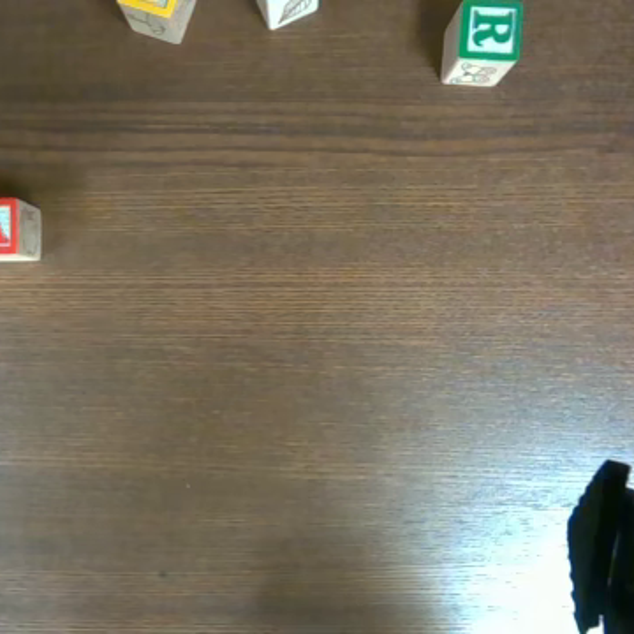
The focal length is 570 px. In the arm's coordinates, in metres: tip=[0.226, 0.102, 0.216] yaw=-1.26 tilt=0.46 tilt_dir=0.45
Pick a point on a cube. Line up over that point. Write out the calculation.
Cube: pixel (485, 29)
Going straight down, the gripper lands at: (276, 390)
Offset right in the picture ≈ 0.105 m
Offset up in the picture ≈ 0.185 m
Picture right, in the arm's axes = (cos(yaw), sin(yaw)) = (cos(-1.26), sin(-1.26)) = (0.306, -0.952)
Picture up, in the arm's axes = (-sin(yaw), cos(yaw)) = (0.952, 0.306)
Move = offset right × picture right + offset up × picture up = 0.105 × (0.306, -0.952) + 0.185 × (0.952, 0.306) = (0.208, -0.043) m
New position = tip + move = (0.226, 0.102) + (0.208, -0.043) = (0.434, 0.059) m
Length of the move = √(0.208² + (-0.043)²) = 0.212 m
Lined up to begin with (within 0.02 m)? 0.212 ≥ 0.02, so no
